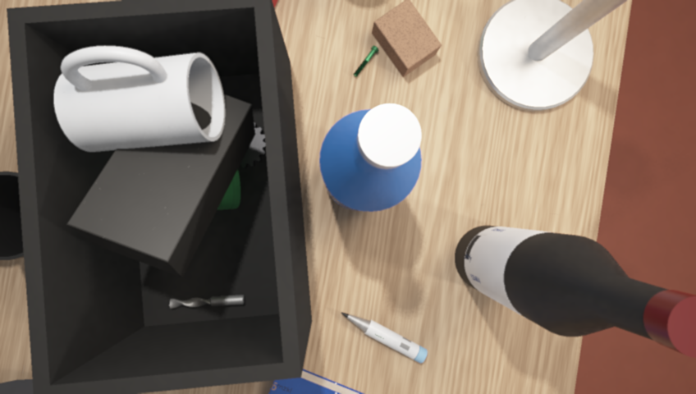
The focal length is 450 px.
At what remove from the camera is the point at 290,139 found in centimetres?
42.3

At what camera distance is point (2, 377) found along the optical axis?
1.635 feet

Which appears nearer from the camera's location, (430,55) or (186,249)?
(186,249)

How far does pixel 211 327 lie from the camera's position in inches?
18.45

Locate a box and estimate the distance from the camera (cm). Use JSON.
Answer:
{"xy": [165, 193], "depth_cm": 35.1}

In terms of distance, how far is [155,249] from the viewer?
0.333 meters

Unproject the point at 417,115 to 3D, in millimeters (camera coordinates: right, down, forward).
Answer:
(81, -95, 520)

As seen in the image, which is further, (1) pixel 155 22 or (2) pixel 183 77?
(1) pixel 155 22

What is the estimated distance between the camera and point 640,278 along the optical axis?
4.844ft

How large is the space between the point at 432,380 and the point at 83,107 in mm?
443

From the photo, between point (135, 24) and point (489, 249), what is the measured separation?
36.1 centimetres

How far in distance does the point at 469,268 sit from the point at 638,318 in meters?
0.223

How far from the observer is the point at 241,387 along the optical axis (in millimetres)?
506

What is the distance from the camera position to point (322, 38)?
1.703ft

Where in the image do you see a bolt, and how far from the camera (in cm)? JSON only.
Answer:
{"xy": [366, 60], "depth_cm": 51.2}

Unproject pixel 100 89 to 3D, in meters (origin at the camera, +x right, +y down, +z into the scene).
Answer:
(-0.181, -0.079, 0.328)

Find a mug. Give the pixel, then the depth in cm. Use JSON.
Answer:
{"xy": [136, 98], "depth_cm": 32.4}

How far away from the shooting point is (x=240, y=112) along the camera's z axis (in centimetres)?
38.8

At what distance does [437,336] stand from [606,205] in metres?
1.230

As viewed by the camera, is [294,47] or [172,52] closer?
[172,52]
